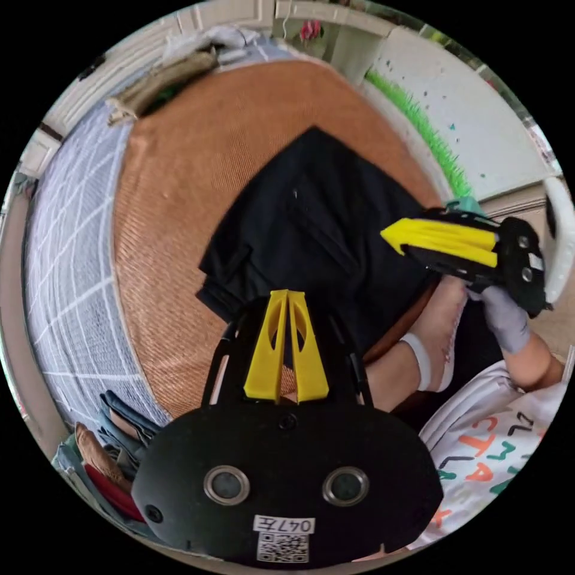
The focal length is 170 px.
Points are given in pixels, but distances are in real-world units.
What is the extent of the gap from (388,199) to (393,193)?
0.037 meters

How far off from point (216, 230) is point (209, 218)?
61mm

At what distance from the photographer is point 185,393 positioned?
45.8 centimetres

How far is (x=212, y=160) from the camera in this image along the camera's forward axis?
1.474ft

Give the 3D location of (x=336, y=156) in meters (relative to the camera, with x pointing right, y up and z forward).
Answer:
(0.160, 0.461, 0.445)

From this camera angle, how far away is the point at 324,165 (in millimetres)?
444

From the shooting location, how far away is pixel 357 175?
0.450 meters

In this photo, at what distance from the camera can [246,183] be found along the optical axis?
456mm

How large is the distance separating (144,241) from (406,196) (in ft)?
3.062

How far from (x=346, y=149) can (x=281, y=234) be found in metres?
0.414

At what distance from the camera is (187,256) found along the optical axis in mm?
453

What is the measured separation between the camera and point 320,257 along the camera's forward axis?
0.463 m

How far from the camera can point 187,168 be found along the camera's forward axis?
17.51 inches

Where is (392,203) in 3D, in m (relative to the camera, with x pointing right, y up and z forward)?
(0.349, 0.301, 0.457)

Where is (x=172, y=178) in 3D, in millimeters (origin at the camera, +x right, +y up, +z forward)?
(-425, 419, 442)

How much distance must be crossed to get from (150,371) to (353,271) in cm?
78.0

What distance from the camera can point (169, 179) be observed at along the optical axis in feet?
1.448

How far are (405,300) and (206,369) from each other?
67.2cm
